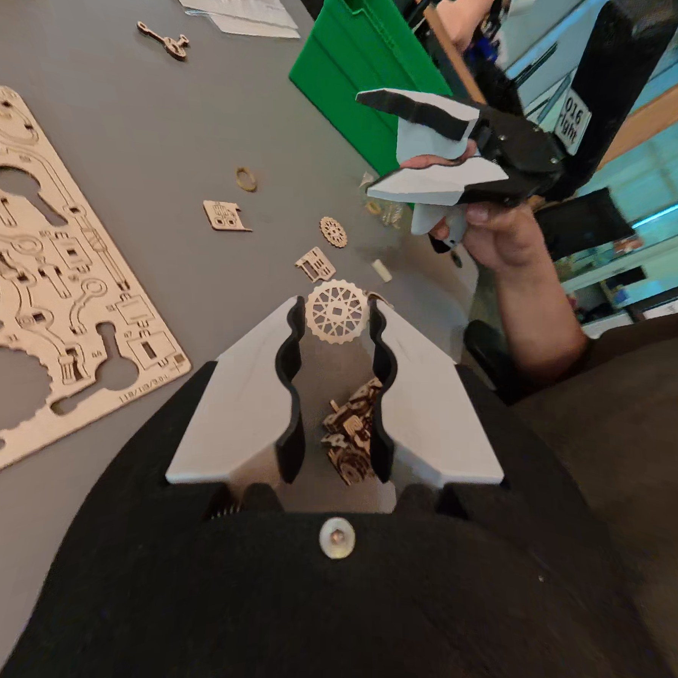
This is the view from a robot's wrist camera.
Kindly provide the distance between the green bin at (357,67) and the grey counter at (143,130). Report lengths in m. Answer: 0.255 m
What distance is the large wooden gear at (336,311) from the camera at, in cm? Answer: 15.6 cm
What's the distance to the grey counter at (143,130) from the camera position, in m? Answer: 0.197 m
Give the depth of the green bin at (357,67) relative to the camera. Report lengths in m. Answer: 0.326 m
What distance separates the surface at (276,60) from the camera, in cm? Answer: 34.7 cm
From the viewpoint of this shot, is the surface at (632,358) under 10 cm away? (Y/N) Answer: N
